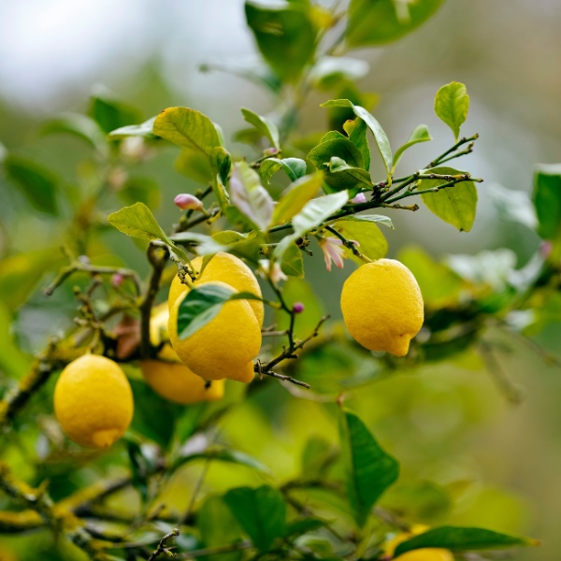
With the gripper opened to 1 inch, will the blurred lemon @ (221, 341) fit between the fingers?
No.

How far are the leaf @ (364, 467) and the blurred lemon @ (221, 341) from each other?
Approximately 8.9 inches.

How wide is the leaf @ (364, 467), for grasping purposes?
Approximately 1.6 inches.

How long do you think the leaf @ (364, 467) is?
Approximately 3.5 inches.

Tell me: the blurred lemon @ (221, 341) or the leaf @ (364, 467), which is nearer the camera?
The blurred lemon.

